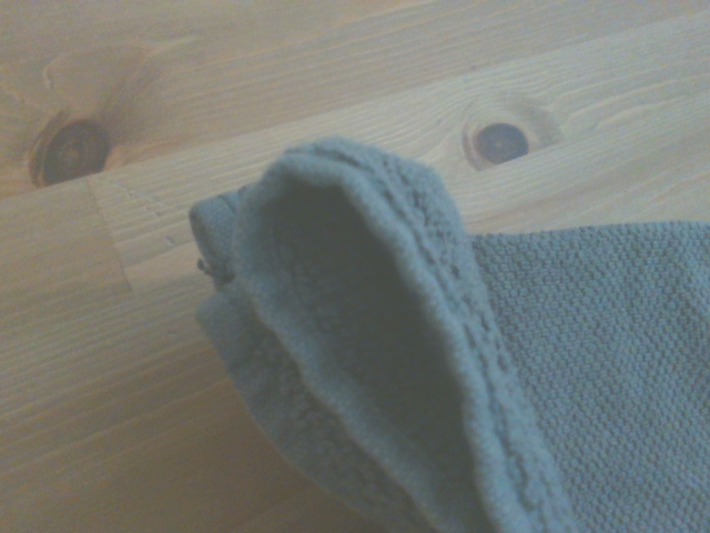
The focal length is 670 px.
Depth reading at the surface at <628, 124>?
[A] 363 millimeters
[B] 102 millimeters
[C] 193 millimeters
A
Quick one: depth of the surface at <667, 168>?
[A] 93 millimeters
[B] 185 millimeters
[C] 730 millimeters
[D] 368 millimeters
D
camera to the surface at <621, 107> distance pls
[A] 233 millimeters
[B] 884 millimeters
[C] 363 millimeters
[D] 567 millimeters
C
distance camera the surface at <286, 88>
[A] 1137 millimeters
[B] 144 millimeters
[C] 287 millimeters
[D] 571 millimeters
C
farther from camera: the surface at <665, 23> or the surface at <18, 143>?
[A] the surface at <18, 143>
[B] the surface at <665, 23>
B
Estimate the real-world distance between the surface at <628, 124> and the surface at <286, 88>.
[A] 191 millimeters
[B] 345 millimeters
A
